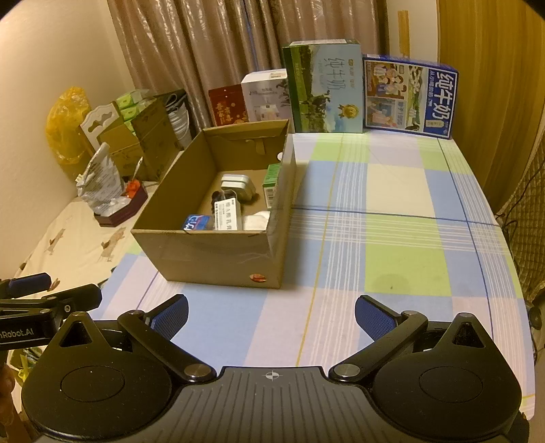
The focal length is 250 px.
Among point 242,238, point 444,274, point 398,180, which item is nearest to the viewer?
point 242,238

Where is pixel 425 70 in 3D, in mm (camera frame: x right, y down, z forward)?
(414, -444, 484)

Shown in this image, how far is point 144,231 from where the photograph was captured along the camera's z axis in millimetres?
333

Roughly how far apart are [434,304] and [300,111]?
59.8cm

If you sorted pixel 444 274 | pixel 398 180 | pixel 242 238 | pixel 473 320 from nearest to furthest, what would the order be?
pixel 473 320
pixel 242 238
pixel 444 274
pixel 398 180

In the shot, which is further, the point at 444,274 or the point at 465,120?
the point at 465,120

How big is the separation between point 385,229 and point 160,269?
40.5 cm

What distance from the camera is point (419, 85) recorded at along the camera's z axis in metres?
0.525

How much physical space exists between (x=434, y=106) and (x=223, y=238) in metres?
0.684

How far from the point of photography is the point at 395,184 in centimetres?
51.0

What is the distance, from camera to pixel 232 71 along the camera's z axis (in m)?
1.420

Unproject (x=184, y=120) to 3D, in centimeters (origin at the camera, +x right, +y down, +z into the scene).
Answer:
(-58.6, -77.5, 152.3)

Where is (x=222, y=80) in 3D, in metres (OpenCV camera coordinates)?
(-0.336, -1.056, 1.486)

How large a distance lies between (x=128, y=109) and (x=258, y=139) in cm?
121.0

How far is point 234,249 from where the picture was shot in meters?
0.327

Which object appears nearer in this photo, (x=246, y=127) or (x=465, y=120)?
(x=246, y=127)

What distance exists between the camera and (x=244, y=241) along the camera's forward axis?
1.025 ft

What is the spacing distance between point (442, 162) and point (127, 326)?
0.712 metres

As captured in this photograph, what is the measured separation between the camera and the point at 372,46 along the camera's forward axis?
43.29 inches

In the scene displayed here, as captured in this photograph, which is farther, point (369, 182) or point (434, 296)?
point (369, 182)

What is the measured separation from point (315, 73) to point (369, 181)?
0.324 m

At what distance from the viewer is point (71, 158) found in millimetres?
1167

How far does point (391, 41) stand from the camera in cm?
97.8
